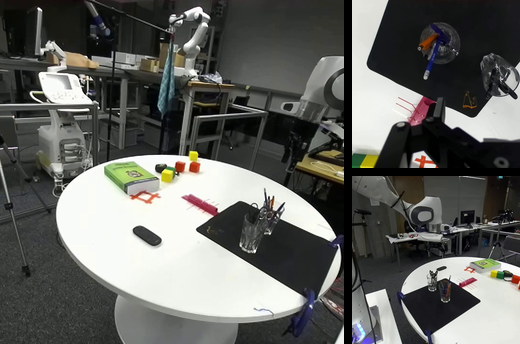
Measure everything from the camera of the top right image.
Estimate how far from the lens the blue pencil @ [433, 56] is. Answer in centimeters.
32.0cm
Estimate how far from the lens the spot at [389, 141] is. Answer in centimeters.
9.8cm
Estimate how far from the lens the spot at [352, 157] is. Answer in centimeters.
64.8cm
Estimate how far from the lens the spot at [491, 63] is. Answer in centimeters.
34.4cm
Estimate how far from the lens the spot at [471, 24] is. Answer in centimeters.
39.7cm
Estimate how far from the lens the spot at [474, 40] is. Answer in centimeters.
41.4cm
